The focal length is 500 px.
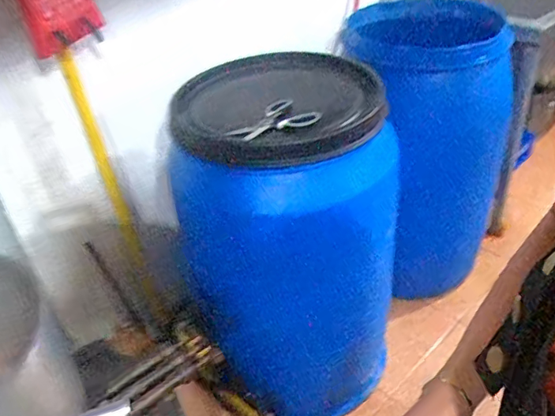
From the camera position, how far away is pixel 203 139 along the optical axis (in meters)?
0.984

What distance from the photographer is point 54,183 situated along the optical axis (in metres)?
1.242

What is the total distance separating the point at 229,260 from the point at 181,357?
277 millimetres

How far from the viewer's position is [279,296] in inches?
51.00

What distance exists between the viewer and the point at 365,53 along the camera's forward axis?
1307 millimetres

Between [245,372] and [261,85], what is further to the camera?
[245,372]

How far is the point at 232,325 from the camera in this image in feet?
4.204

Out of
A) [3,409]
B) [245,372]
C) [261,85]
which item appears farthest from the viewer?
[245,372]

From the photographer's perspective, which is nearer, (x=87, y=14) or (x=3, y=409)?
(x=3, y=409)

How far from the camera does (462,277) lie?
1.724 metres

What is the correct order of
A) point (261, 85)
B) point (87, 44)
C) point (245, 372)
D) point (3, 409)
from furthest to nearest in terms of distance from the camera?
1. point (245, 372)
2. point (261, 85)
3. point (87, 44)
4. point (3, 409)

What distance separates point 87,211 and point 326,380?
78.7 centimetres

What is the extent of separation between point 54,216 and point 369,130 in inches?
29.55

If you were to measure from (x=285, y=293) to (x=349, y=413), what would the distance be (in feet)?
1.491

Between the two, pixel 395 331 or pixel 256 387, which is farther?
pixel 395 331

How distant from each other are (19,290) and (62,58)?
1.599ft

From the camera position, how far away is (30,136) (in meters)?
1.151

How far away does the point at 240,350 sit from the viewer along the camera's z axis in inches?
51.13

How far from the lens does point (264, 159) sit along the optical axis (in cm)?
95.3

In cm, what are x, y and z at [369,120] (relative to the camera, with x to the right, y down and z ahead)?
(18.7, -17.7, 101.8)

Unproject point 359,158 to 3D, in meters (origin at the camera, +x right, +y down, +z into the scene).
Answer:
(0.171, -0.103, 1.045)

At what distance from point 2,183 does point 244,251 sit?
57.3 centimetres

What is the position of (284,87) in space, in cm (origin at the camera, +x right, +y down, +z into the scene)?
(1.7, -28.1, 117.8)
